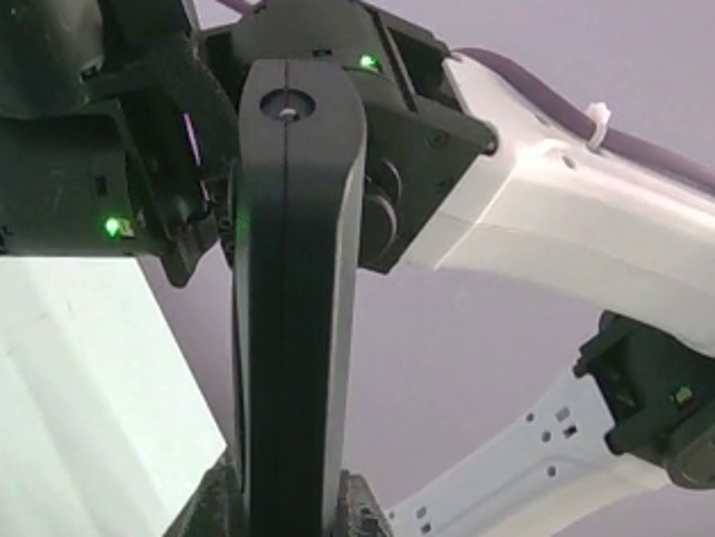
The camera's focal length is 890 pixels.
Prompt: Let me know the depth of the spot at pixel (x=440, y=510). [millimeters] Digits only.
Response: 486

Prompt: Of the spot at pixel (x=53, y=187) and the spot at pixel (x=451, y=1), which has the smaller depth?
Response: spot at pixel (x=53, y=187)

Prompt: Tell me how far into the scene the spot at pixel (x=413, y=444) sits, measured from the camera. [millimeters] Digits only.
Response: 854

Prompt: Estimate the distance between the camera and the spot at pixel (x=549, y=453). [millimeters] Digits only.
Response: 450

